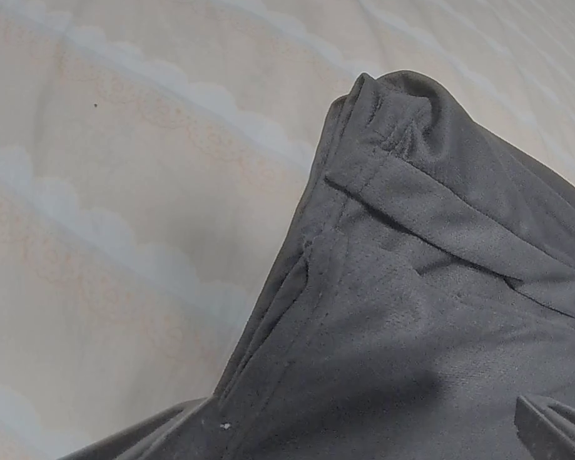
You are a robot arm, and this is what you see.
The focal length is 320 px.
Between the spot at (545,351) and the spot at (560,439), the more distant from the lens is the spot at (545,351).
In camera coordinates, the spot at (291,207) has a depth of 14.6 centimetres.
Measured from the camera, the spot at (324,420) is 11.1 centimetres away.
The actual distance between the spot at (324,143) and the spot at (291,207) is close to 4.0 centimetres.
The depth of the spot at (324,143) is 16.0 centimetres.
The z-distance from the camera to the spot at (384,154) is 13.7 centimetres.
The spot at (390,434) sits 11.2 centimetres from the camera.
